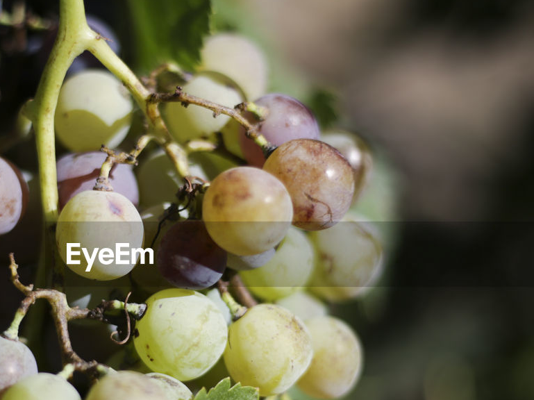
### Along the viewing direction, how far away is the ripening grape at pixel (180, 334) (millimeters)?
About 146 millimeters.

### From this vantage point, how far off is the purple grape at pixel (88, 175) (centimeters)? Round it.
Depth: 16 centimeters.

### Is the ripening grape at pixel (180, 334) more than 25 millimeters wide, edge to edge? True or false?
false

